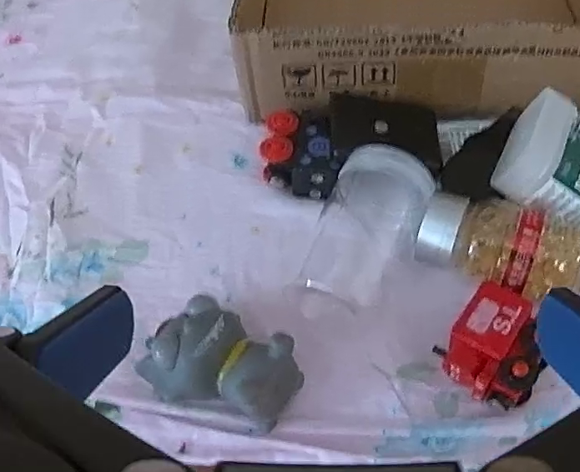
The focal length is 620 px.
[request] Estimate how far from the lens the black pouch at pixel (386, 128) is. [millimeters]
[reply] Estimated at 358 millimeters.
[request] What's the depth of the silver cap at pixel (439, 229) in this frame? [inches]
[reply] Around 12.1 inches.
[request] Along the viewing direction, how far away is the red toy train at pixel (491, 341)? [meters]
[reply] It's 0.282 meters away.
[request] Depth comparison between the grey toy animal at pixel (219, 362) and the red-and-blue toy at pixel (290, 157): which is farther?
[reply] My answer is the red-and-blue toy.
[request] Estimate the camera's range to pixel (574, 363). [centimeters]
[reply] It's about 11.9 centimeters away.
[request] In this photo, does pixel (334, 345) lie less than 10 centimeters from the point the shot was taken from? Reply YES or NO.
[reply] NO
